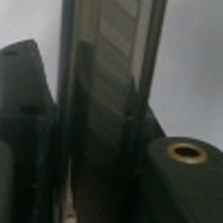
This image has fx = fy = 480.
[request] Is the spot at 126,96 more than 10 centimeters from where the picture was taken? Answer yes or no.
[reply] no
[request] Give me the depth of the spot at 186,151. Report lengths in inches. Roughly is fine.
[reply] 3 inches
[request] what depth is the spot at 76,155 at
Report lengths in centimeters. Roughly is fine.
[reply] 8 centimeters
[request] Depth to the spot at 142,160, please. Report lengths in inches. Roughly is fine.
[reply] 3 inches
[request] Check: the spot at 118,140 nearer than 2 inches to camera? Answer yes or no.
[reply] no
